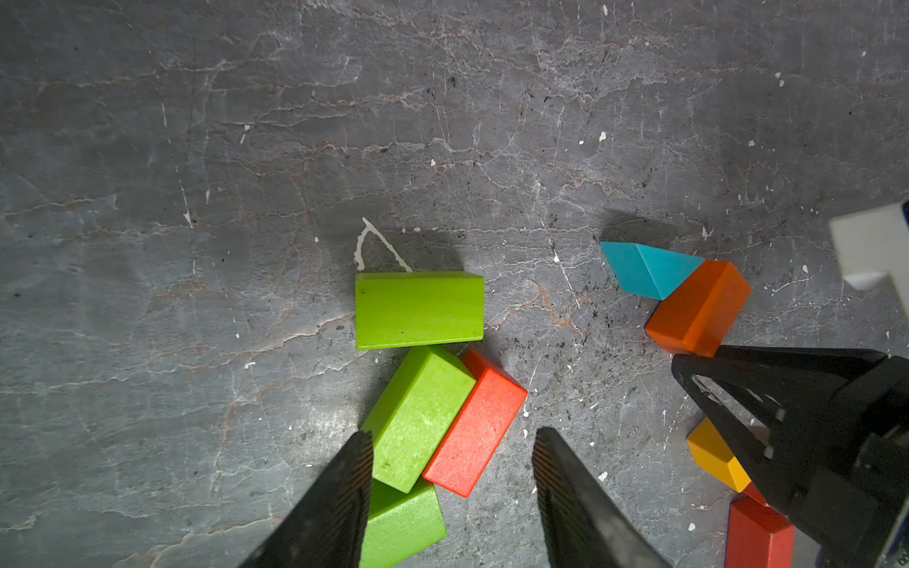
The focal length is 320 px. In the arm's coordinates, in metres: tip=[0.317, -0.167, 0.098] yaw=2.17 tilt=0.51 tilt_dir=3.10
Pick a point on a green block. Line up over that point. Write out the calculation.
Green block: at (414, 308)
Where the gripper would land: (416, 382)
Error right in the picture ~ 0.000 m
Error up in the picture ~ 0.033 m
Picture right, in the arm's axes = (cos(yaw), sin(yaw)) = (cos(2.17), sin(2.17)) = (-0.564, 0.826)
Picture up, in the arm's axes = (-sin(yaw), cos(yaw)) = (-0.826, -0.564)
Move = error right * picture right + error up * picture up = 0.000 * (-0.564, 0.826) + 0.033 * (-0.826, -0.564) = (-0.027, -0.019) m
Goal = tip + move = (0.317, -0.167) + (-0.027, -0.019) = (0.290, -0.186) m
Distance to move = sqrt((-0.027)**2 + (-0.019)**2) = 0.033 m
Lined up already (within 0.02 m)? 0.033 >= 0.02, so no
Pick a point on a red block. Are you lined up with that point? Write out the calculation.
Red block: at (497, 397)
Where the gripper would land: (416, 382)
Error right in the picture ~ 0.041 m
Error up in the picture ~ -0.012 m
Picture right, in the arm's axes = (cos(yaw), sin(yaw)) = (cos(2.17), sin(2.17)) = (-0.564, 0.826)
Picture up, in the arm's axes = (-sin(yaw), cos(yaw)) = (-0.826, -0.564)
Move = error right * picture right + error up * picture up = 0.041 * (-0.564, 0.826) + (-0.012) * (-0.826, -0.564) = (-0.013, 0.041) m
Goal = tip + move = (0.317, -0.167) + (-0.013, 0.041) = (0.304, -0.126) m
Distance to move = sqrt((-0.013)**2 + 0.041**2) = 0.043 m
Lined up (within 0.02 m)? 0.043 >= 0.02, so no
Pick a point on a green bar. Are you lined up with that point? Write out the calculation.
Green bar: at (405, 527)
Where the gripper would land: (416, 382)
Error right in the picture ~ -0.006 m
Error up in the picture ~ -0.067 m
Picture right, in the arm's axes = (cos(yaw), sin(yaw)) = (cos(2.17), sin(2.17)) = (-0.564, 0.826)
Picture up, in the arm's axes = (-sin(yaw), cos(yaw)) = (-0.826, -0.564)
Move = error right * picture right + error up * picture up = -0.006 * (-0.564, 0.826) + (-0.067) * (-0.826, -0.564) = (0.059, 0.033) m
Goal = tip + move = (0.317, -0.167) + (0.059, 0.033) = (0.376, -0.134) m
Distance to move = sqrt(0.059**2 + 0.033**2) = 0.068 m
Lined up (within 0.02 m)? 0.068 >= 0.02, so no
